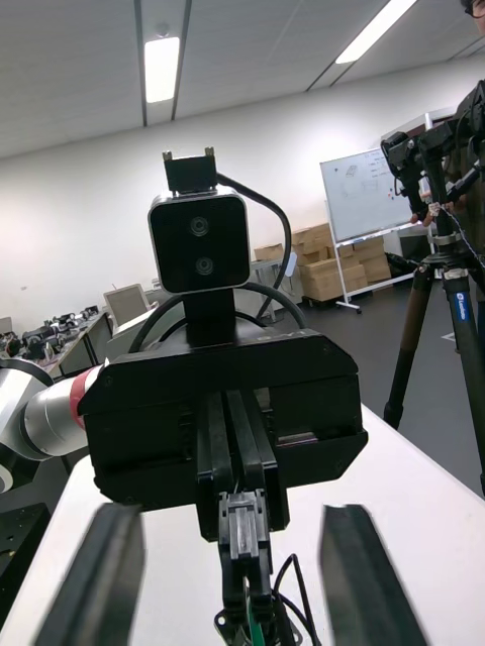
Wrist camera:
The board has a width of 0.75 metres.
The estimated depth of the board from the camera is 4.23 metres.
